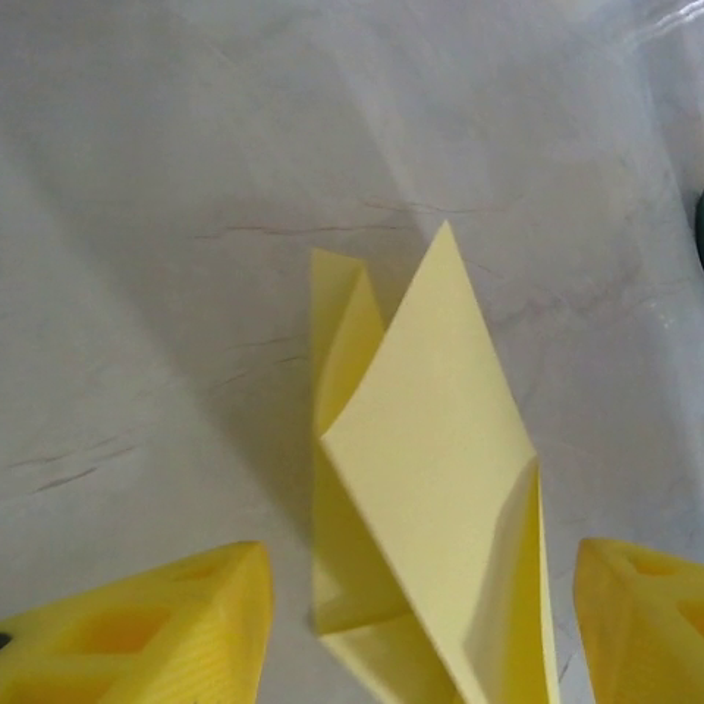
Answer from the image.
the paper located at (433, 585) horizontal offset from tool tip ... Right by 0.1 inches
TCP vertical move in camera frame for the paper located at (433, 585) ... Down
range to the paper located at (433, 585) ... 4.7 inches
